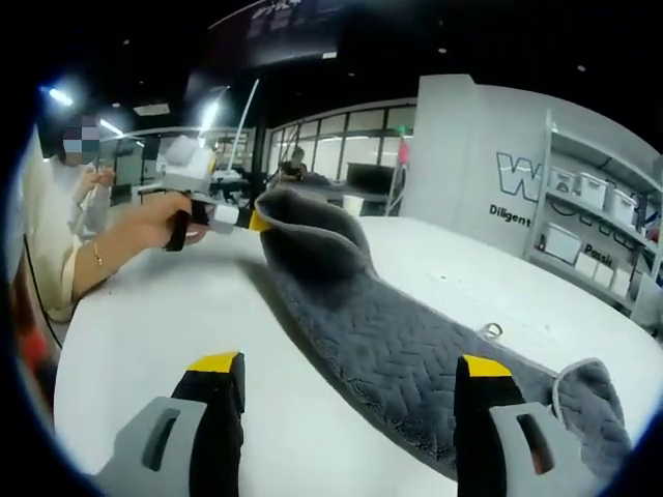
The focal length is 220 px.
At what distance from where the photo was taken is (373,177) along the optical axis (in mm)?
3472

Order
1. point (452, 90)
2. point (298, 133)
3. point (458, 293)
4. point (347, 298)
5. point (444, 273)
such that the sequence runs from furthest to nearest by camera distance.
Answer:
1. point (298, 133)
2. point (452, 90)
3. point (444, 273)
4. point (458, 293)
5. point (347, 298)

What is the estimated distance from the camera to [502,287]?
15.14 inches

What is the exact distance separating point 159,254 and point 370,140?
416.7 cm

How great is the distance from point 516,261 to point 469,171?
1.973 meters

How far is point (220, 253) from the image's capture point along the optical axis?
13.61 inches

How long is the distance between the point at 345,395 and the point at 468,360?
9.7cm

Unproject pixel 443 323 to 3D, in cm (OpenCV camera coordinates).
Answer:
(11.6, 7.6, 22.7)

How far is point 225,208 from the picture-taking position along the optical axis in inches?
9.45

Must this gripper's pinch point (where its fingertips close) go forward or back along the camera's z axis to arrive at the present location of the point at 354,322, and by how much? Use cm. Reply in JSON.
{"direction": "forward", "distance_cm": 8.8}

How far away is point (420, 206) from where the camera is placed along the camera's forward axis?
260.5cm

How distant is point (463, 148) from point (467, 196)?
59.1 centimetres

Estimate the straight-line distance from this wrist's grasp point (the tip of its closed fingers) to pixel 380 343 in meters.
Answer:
0.072

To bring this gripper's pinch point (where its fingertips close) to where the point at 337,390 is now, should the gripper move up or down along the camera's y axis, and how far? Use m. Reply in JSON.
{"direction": "down", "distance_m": 0.046}

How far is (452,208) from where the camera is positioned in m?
2.361

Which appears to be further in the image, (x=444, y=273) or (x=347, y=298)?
(x=444, y=273)

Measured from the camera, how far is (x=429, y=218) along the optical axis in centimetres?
255.9

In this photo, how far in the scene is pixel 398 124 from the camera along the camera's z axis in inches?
126.84

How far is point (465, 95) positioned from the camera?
1841mm

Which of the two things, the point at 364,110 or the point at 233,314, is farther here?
the point at 364,110

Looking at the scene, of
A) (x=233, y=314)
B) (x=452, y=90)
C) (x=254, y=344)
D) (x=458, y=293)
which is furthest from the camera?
(x=452, y=90)

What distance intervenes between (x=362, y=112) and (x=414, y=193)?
2.441 m

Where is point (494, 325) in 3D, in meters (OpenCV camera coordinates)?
(0.213, 0.095, 0.245)

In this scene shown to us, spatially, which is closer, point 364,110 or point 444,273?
point 444,273

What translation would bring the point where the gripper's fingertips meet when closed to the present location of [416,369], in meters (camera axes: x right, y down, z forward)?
(0.051, 0.039, 0.033)

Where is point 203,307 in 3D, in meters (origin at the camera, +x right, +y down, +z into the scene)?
(-0.157, 0.055, 0.206)

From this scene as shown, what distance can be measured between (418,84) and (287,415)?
3793 mm
